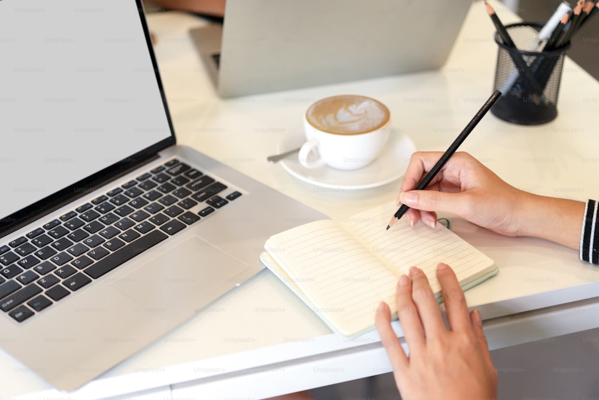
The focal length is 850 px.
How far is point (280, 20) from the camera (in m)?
0.931
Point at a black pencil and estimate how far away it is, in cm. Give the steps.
Location: (449, 153)
Opposite edges: (387, 228), (498, 90)
Span in pixels = sqrt((498 - 387)^2 + (228 - 90)^2) = 177 px
True span ≈ 16.5 cm
Distance from the camera = focal length * true span / span in pixels = 850 * 16.5 / 177 = 79.2 cm
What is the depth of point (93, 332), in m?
0.696
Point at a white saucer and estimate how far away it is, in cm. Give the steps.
Location: (353, 177)
Opposite edges: (283, 167), (409, 162)
Span in pixels = sqrt((409 - 283)^2 + (167 - 162)^2) = 126 px
True span ≈ 13.1 cm
Distance from the camera = focal length * true span / span in pixels = 850 * 13.1 / 126 = 88.4 cm
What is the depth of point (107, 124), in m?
0.843
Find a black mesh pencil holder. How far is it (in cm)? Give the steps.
Location: (526, 78)
Opposite edges: (526, 23), (528, 123)
Span in pixels = sqrt((528 - 526)^2 + (123 - 23)^2) = 100 px
True span ≈ 11.3 cm
Distance from the camera = focal length * true span / span in pixels = 850 * 11.3 / 100 = 96.0 cm
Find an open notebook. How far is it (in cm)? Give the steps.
Location: (366, 263)
Opposite edges: (271, 270), (489, 258)
Span in pixels = sqrt((489 - 271)^2 + (270 - 258)^2) = 218 px
True span ≈ 19.1 cm
Distance from the camera = focal length * true span / span in pixels = 850 * 19.1 / 218 = 74.5 cm
